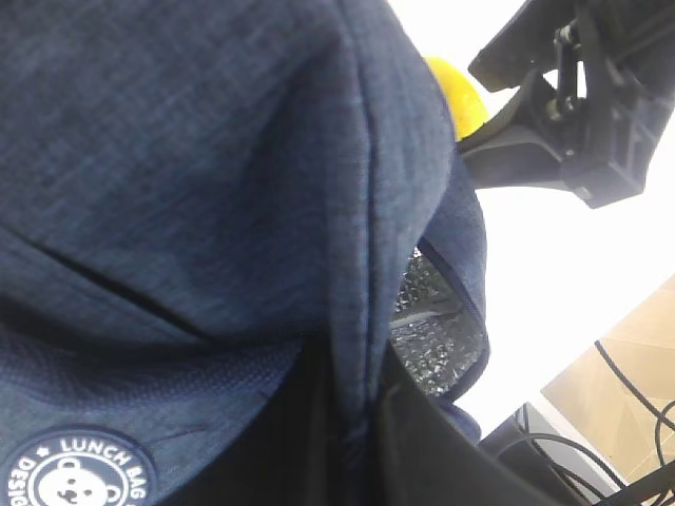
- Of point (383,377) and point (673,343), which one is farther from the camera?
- Point (673,343)
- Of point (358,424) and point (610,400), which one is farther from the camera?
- Point (610,400)
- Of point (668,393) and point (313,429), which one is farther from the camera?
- Point (668,393)
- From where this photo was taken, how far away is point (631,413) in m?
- About 1.42 meters
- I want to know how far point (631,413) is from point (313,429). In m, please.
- About 1.62 meters
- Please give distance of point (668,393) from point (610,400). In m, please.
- About 0.17 meters
